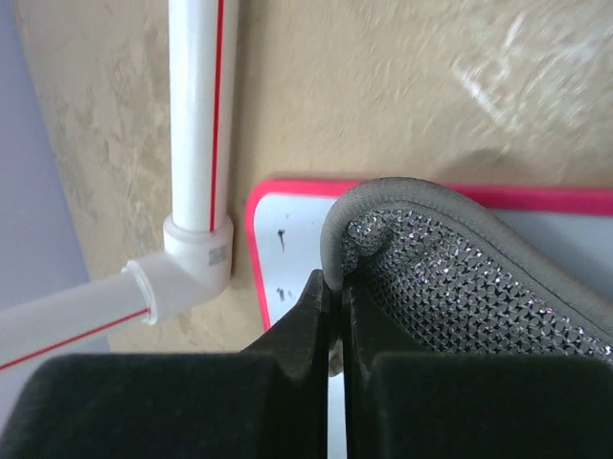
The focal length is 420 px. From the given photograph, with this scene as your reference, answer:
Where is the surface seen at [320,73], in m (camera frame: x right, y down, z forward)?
(0.005, -0.055, 0.147)

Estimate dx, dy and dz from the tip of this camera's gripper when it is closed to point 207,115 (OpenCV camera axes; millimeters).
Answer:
(-51, -75, 28)

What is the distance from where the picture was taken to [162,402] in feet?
0.104

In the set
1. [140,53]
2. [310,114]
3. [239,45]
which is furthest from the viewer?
[140,53]

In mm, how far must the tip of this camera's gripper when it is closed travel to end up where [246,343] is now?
118

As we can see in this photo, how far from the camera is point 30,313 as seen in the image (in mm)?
183

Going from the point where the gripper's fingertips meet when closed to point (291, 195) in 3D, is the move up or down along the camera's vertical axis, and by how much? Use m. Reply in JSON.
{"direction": "up", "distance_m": 0.042}

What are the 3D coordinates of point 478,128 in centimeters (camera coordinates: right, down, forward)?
(4.6, -2.7, 10.7)

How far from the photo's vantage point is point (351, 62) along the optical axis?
5.34 inches

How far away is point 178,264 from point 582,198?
178 mm

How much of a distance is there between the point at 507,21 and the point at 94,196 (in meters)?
0.411

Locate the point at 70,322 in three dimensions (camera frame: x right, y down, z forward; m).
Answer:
(-0.101, 0.040, 0.187)

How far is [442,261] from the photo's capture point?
11.6cm

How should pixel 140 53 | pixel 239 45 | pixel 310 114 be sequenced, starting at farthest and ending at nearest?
pixel 140 53, pixel 239 45, pixel 310 114

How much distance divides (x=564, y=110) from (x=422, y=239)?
1.89 inches

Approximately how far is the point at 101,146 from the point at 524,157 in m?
0.348

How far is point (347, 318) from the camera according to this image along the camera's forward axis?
9.7 centimetres

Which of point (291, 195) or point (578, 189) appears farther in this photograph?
point (291, 195)

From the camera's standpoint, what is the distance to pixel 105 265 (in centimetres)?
46.0

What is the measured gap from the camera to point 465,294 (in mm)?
113

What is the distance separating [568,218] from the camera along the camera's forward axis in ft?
0.311

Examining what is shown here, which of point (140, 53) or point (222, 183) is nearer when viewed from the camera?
point (222, 183)

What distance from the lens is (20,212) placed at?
1.684 feet

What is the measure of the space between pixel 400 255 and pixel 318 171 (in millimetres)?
54

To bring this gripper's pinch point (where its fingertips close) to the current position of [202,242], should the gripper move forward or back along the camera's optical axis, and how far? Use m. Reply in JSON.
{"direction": "forward", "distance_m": 0.060}

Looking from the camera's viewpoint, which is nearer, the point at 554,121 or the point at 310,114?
the point at 554,121
